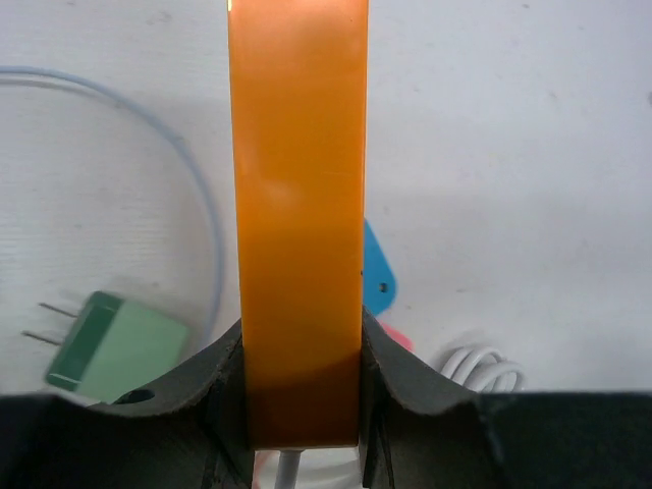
**Please determine whether the spot at pixel (96, 306) is closer to the camera than the strip located at (297, 183).
Options: Yes | No**
No

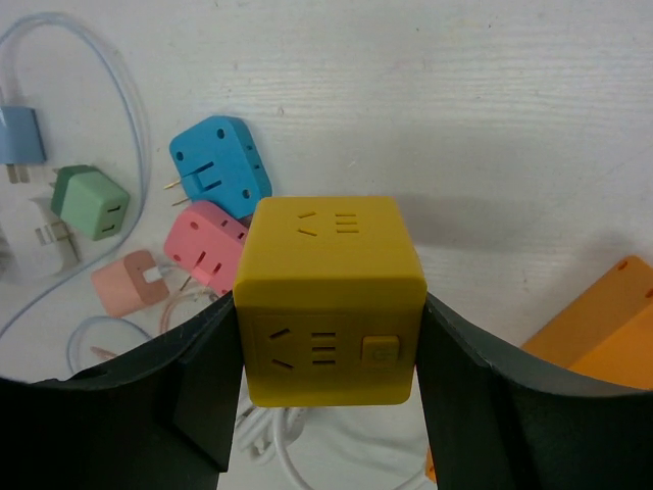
**Please determine whether the spot at pixel (301, 154) is closer to the camera than the yellow cube located at (329, 275).
Options: Yes | No**
No

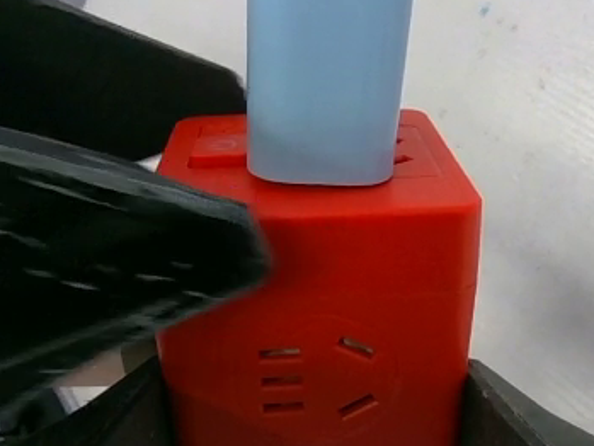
**Please determine whether the spot at pixel (540, 354) is closer to the camera than the socket located at (320, 327).
Options: No | Yes**
No

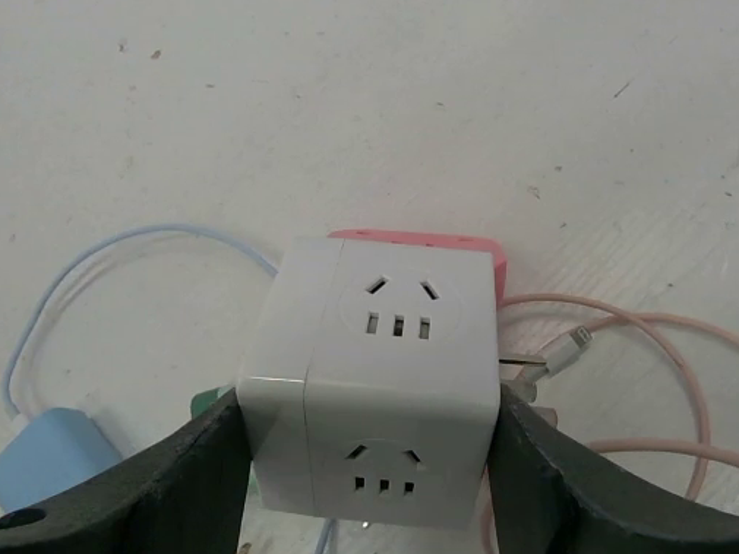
**Please determine whether the white plastic cube socket located at (397, 341) is closer to the camera than the spot at pixel (84, 75).
Options: No | Yes**
Yes

